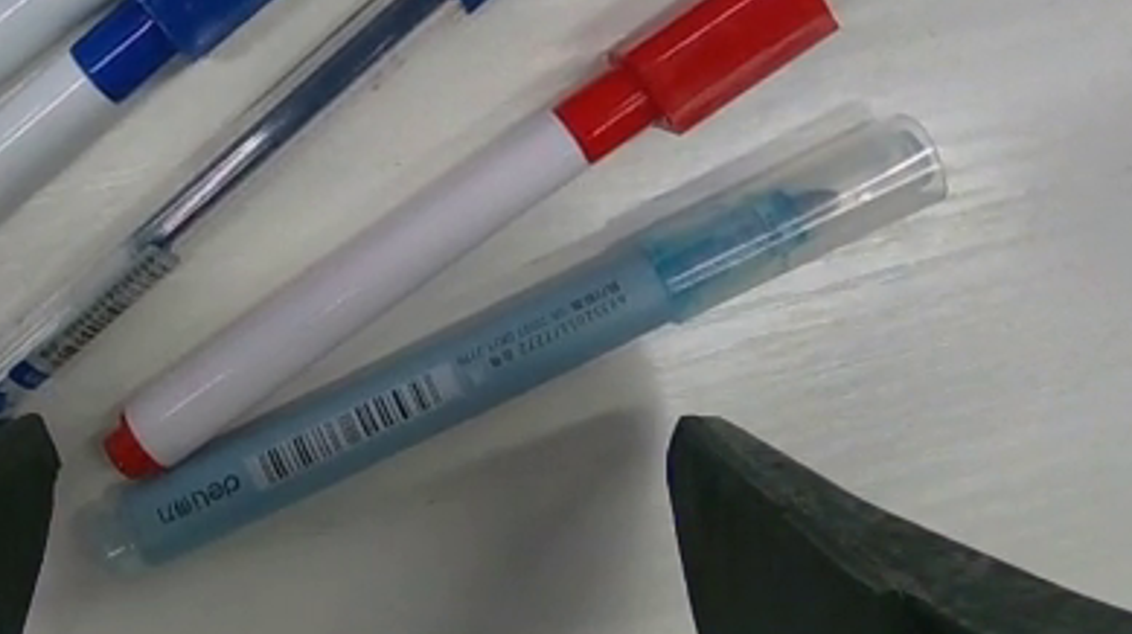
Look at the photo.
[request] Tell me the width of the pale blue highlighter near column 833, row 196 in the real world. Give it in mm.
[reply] 12 mm, roughly.
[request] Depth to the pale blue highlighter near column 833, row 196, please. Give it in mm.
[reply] That's 152 mm.
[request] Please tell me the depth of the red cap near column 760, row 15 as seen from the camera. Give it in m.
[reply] Roughly 0.134 m.
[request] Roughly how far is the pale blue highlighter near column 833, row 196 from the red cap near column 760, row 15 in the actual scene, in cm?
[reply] About 3.1 cm.
